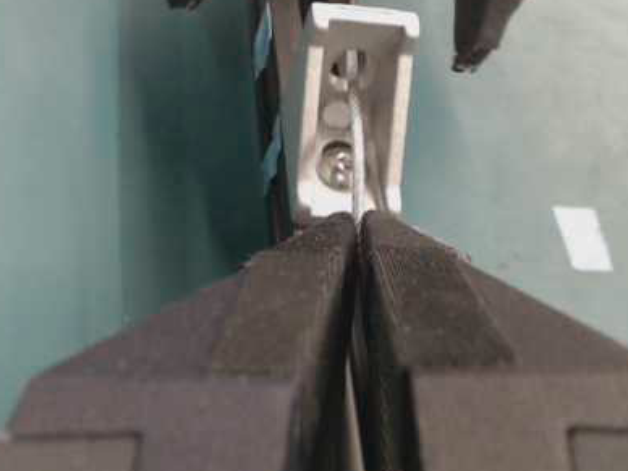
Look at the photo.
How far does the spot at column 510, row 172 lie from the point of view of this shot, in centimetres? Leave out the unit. 24.7
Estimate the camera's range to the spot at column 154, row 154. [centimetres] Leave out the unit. 22.7
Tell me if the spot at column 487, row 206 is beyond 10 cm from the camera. Yes.
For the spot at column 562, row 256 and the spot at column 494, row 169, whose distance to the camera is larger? spot at column 494, row 169
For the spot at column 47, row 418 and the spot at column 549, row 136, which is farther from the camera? spot at column 549, row 136
